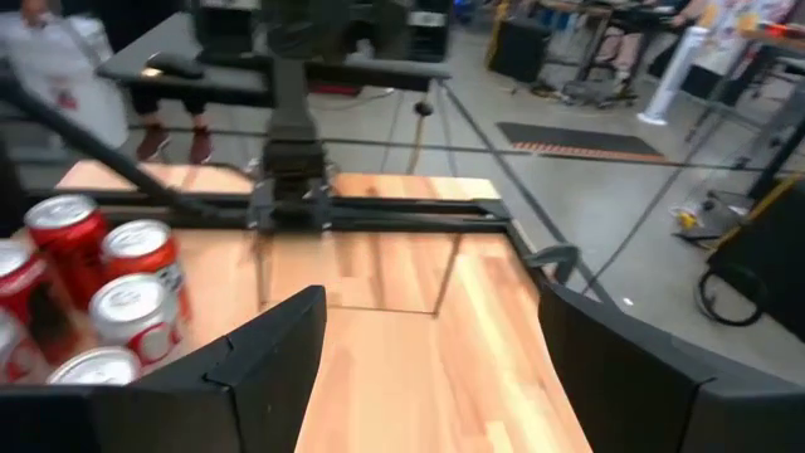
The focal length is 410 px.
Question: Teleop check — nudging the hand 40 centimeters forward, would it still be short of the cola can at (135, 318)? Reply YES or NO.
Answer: NO.

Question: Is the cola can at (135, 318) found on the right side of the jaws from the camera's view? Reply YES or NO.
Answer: NO.

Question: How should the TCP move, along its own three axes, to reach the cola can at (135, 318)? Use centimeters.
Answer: It's 22.8 centimeters left, 12.9 centimeters down and 18.7 centimeters forward in the gripper's frame.

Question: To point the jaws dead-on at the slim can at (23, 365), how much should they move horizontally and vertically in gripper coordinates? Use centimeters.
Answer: To center the slim can at (23, 365) on the tool axis, the gripper moves 31.6 centimeters left and 16.2 centimeters down.

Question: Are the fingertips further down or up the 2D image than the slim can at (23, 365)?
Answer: The fingertips are further up in the 2D image.

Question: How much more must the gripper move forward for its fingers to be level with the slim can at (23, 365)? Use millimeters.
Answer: 170 millimeters more.

